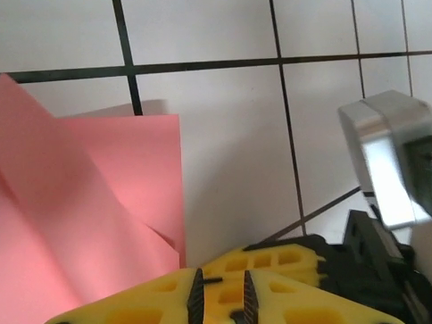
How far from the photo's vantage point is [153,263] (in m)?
0.153

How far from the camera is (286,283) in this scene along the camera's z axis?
3.17 inches

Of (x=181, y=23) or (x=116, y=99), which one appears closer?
(x=116, y=99)

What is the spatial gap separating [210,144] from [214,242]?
49 mm

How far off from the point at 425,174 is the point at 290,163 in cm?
11.6

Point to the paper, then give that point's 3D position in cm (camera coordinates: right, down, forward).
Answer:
(42, 209), at (-6.1, 1.7, 12.4)

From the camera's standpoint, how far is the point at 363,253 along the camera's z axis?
150 mm

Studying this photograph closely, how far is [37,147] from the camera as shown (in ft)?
0.401

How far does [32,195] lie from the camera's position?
122 mm

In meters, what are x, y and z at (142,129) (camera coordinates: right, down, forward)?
(-0.031, -0.014, 0.149)

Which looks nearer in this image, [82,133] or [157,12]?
[82,133]

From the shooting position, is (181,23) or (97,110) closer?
(97,110)

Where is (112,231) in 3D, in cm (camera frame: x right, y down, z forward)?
(-4.1, 2.8, 14.1)

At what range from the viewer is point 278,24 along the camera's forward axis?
0.682 ft

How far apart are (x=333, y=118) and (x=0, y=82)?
0.665ft

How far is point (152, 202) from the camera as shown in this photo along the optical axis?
15.2cm

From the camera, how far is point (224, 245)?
18.0cm

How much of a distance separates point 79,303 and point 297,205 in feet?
0.451
